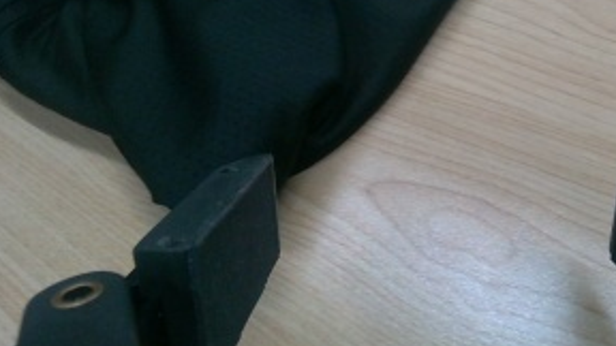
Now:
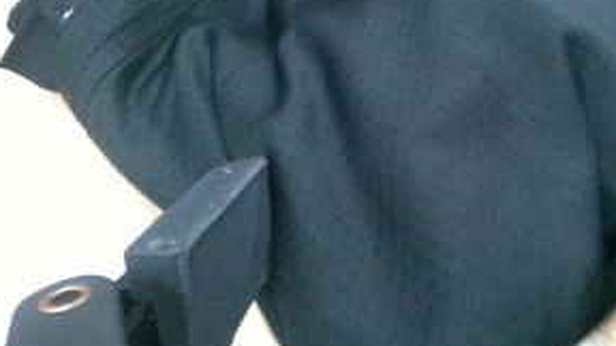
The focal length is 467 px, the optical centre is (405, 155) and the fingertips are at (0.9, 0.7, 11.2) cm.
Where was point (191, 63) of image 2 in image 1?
[72, 22]
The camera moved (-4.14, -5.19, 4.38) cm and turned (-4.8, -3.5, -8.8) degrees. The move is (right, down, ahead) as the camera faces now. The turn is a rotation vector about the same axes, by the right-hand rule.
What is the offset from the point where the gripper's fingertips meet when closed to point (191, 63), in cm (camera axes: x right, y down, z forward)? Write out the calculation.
Same point in image 1: (72, 22)
Lens distortion: small
With the camera's turn undone = (72, 22) rotated by (4.8, 3.5, 8.8) degrees = (130, -63)
Shift in y = -63 - 63 = -126 px
Pixels from centre = -63 - 155 = -218 px
Depth = (focal length * move down - pixels from centre * move ahead) / shift = (467 * (-5.19) - (-218) * 4.38) / (-126) = (-2423.73 - (-954.84)) / (-126) = -1468.89 / (-126) = 11.7 cm
Right of the camera = (x - centre x) * depth / focal length = (191 - 405) * 11.7 / 467 = -5.4 cm
Down from the camera = (y - centre y) * depth / focal length = (63 - 155) * 11.7 / 467 = -2.3 cm
Offset = (right, down, depth) - fingertips = (-5.4, -2.3, 11.7) - (0.9, 0.7, 11.2) = (-6.3, -3.0, 0.5) cm
Between the fingers? no
